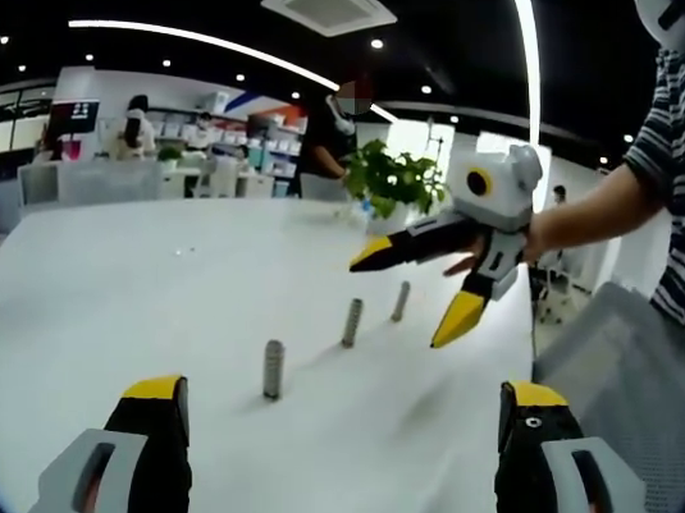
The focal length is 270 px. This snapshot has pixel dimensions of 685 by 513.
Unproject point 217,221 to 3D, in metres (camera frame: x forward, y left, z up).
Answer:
(0.713, 0.359, 0.099)

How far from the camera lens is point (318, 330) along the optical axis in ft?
1.04

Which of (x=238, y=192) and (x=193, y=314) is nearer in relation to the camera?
(x=193, y=314)

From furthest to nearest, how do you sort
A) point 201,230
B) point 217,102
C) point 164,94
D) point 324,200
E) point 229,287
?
1. point 217,102
2. point 164,94
3. point 324,200
4. point 201,230
5. point 229,287

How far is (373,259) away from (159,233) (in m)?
0.54

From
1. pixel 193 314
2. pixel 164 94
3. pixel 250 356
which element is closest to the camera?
pixel 250 356

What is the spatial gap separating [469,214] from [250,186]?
295.8 centimetres

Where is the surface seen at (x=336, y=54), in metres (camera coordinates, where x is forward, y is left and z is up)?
(3.293, 0.118, 3.083)

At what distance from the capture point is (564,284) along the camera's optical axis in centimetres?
236.4

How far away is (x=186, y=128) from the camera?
3.62m

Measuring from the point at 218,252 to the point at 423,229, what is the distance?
400 millimetres

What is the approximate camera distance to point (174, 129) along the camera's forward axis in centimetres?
349.5

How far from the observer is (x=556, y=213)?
22.4 centimetres

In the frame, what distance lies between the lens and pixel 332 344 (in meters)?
0.29

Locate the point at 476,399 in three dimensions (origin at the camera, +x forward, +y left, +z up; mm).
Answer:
(229, -140, -150)

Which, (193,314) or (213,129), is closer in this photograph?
(193,314)

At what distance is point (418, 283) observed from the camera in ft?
1.76

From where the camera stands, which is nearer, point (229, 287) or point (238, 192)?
point (229, 287)

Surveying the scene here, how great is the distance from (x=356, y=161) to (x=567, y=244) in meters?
0.79

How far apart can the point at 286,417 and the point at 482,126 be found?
5488mm

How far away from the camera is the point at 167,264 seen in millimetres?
393

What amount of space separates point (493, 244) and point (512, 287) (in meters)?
0.53

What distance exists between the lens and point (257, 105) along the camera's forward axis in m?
4.40
